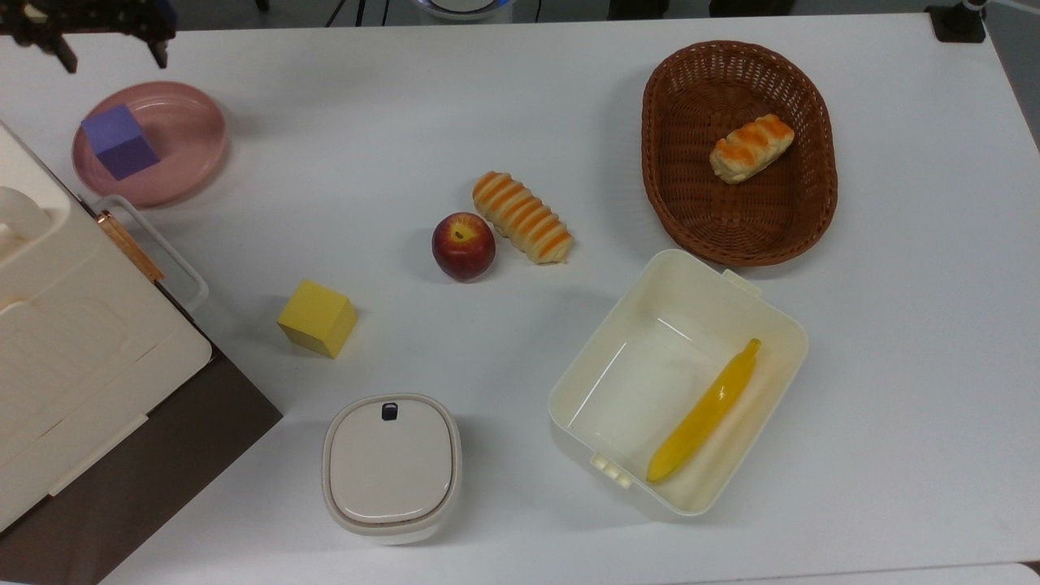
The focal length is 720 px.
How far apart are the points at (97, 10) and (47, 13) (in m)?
0.047
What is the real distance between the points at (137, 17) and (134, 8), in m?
0.010
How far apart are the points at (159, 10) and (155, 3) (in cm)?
0.7
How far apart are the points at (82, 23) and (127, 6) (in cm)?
4.5
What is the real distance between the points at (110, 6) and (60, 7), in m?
0.048
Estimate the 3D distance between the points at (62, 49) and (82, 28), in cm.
5.4
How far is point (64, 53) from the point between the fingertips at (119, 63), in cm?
4.9
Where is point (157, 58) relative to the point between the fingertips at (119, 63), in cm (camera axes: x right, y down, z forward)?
4.8, -0.1, -1.4
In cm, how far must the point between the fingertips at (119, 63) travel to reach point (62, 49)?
5.1
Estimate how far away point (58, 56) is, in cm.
73.7
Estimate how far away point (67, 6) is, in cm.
65.1
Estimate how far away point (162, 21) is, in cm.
71.1
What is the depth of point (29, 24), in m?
0.718
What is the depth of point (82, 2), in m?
0.654
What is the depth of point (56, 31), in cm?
69.8
